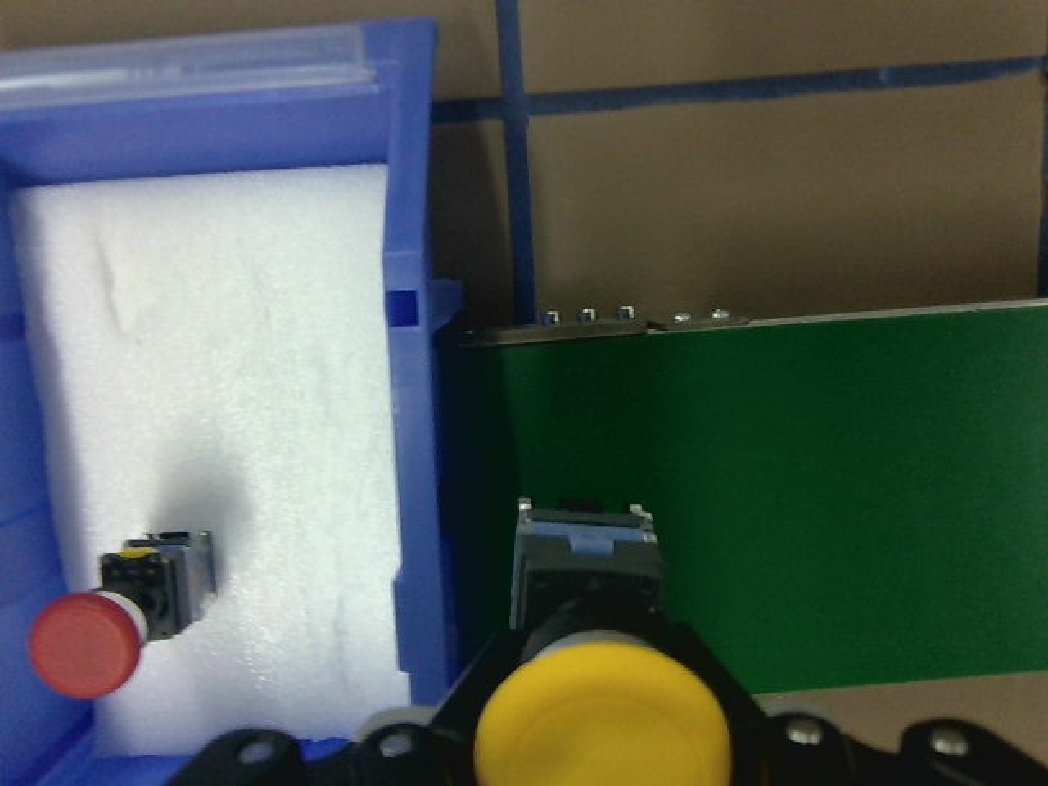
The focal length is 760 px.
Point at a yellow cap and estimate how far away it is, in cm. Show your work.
Location: (606, 713)
Opposite edges: (482, 713), (722, 713)
Span in the image = 722 - 482 = 240 px
Physical span: about 3.9 cm
Distance = focal length * physical span / span in the image = 760 * 3.9 / 240 = 12.3 cm
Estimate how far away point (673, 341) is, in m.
0.28
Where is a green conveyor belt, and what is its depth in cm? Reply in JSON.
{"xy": [839, 475], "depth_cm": 29.3}
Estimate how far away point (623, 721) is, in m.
0.12
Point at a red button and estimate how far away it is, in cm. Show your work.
Location: (85, 645)
Opposite edges: (47, 607), (122, 683)
Span in the image = sqrt((122 - 47)^2 + (683 - 607)^2) = 107 px
Physical span: about 3.6 cm
Distance = focal length * physical span / span in the image = 760 * 3.6 / 107 = 25.6 cm
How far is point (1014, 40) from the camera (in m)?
0.34
